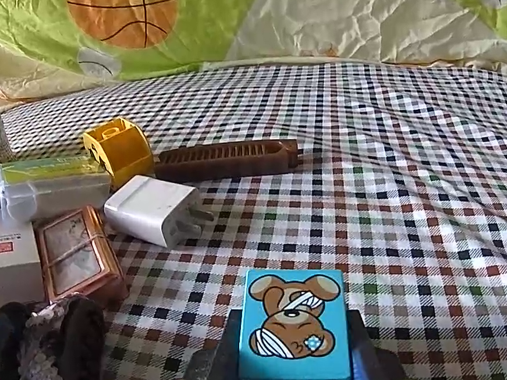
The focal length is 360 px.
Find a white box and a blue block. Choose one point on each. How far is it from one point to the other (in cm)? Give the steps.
White box: at (7, 267), depth ≈ 13.7 cm
Blue block: at (292, 335), depth ≈ 9.9 cm
Offset across the image ≈ 14.3 cm
Depth offset = 13.7 - 9.9 = 3.8 cm
Total distance = sqrt(offset across the image^2 + depth offset^2) = sqrt(14.3^2 + 3.8^2) = 14.8 cm
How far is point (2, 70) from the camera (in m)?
0.392
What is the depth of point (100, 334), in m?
0.135
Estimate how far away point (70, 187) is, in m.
0.194
